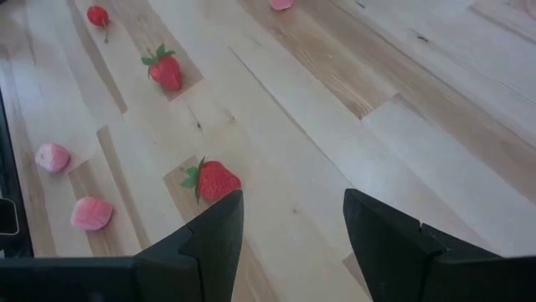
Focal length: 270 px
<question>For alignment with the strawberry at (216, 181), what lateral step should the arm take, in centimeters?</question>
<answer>left by 5.4</answer>
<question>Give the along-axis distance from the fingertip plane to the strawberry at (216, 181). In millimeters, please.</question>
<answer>104</answer>
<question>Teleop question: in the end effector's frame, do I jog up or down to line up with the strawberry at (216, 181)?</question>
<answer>down</answer>
